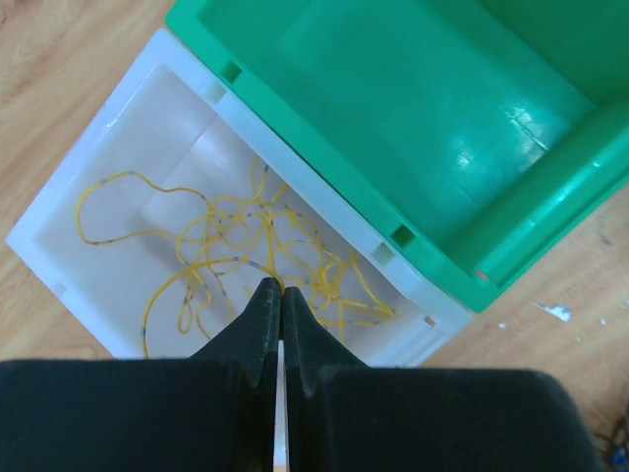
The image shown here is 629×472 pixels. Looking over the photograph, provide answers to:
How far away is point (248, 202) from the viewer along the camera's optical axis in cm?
24.0

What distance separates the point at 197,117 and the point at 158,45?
63 mm

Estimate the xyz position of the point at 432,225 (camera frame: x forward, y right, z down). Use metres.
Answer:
(0.229, 0.062, -0.005)

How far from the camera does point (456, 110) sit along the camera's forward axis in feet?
0.73

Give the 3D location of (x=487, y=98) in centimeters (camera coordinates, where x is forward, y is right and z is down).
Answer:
(22.0, 8.7, -6.9)

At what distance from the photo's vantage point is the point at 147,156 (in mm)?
203

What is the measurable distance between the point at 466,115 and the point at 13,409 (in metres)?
0.23

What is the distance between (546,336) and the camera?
23.0 centimetres

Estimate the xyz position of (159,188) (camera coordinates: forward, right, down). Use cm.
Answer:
(24.7, -9.3, -2.8)

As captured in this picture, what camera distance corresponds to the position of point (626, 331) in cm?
22.4

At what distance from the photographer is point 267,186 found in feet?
0.78

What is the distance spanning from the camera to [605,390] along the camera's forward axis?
0.23 meters

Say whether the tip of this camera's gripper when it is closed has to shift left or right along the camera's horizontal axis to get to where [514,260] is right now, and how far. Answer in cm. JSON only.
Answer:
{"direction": "right", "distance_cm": 9.7}

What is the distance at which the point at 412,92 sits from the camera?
22.4 cm

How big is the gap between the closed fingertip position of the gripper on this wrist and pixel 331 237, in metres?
0.09

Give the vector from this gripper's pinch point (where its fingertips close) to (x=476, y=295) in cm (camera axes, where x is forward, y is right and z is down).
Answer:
(3.9, 8.1, 0.6)

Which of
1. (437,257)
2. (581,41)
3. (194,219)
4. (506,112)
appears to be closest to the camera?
(437,257)

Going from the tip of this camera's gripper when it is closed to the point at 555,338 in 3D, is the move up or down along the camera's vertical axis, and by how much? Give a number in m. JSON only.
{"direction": "down", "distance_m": 0.034}

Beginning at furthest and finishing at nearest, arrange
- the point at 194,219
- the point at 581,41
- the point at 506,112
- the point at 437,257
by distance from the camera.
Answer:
the point at 194,219 → the point at 506,112 → the point at 581,41 → the point at 437,257

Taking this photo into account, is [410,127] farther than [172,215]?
No

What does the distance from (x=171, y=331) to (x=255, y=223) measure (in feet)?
0.24

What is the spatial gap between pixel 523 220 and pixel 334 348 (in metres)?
0.13

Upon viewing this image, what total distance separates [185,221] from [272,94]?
0.387ft

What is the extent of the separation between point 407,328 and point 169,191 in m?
0.15

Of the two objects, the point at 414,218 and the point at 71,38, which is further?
the point at 71,38

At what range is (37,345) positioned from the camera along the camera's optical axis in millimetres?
278
